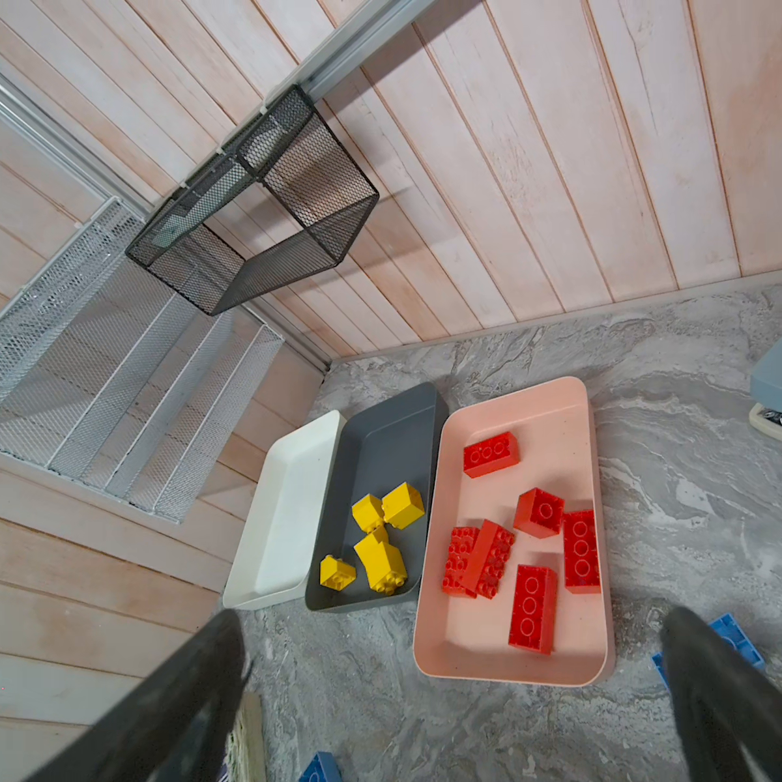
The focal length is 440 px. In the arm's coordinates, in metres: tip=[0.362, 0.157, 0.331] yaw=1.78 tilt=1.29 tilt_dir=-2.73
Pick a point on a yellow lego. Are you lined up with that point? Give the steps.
Yellow lego: at (401, 506)
Spot straight below the gripper: (724, 760)
Error right in the picture ≈ -0.261 m
Error up in the picture ≈ 0.238 m
Picture right, in the arm's axes = (cos(yaw), sin(yaw)) = (cos(1.78), sin(1.78)) = (-0.208, 0.978)
Picture up, in the arm's axes = (-sin(yaw), cos(yaw)) = (-0.978, -0.208)
Move = error right × picture right + error up × picture up = -0.261 × (-0.208, 0.978) + 0.238 × (-0.978, -0.208) = (-0.178, -0.305) m
Goal = tip + move = (0.362, 0.157) + (-0.178, -0.305) = (0.184, -0.148) m
Length of the move = √((-0.178)² + (-0.305)²) = 0.353 m
Lined up (within 0.02 m)? 0.353 ≥ 0.02, so no
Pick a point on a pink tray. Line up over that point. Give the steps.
Pink tray: at (462, 647)
Spot straight below the gripper: (724, 760)
Error right in the picture ≈ -0.200 m
Error up in the picture ≈ 0.092 m
Picture right, in the arm's axes = (cos(yaw), sin(yaw)) = (cos(1.78), sin(1.78)) = (-0.208, 0.978)
Picture up, in the arm's axes = (-sin(yaw), cos(yaw)) = (-0.978, -0.208)
Move = error right × picture right + error up × picture up = -0.200 × (-0.208, 0.978) + 0.092 × (-0.978, -0.208) = (-0.048, -0.215) m
Goal = tip + move = (0.362, 0.157) + (-0.048, -0.215) = (0.314, -0.058) m
Length of the move = √((-0.048)² + (-0.215)²) = 0.220 m
Lined up before the move (within 0.02 m)? 0.220 ≥ 0.02, so no
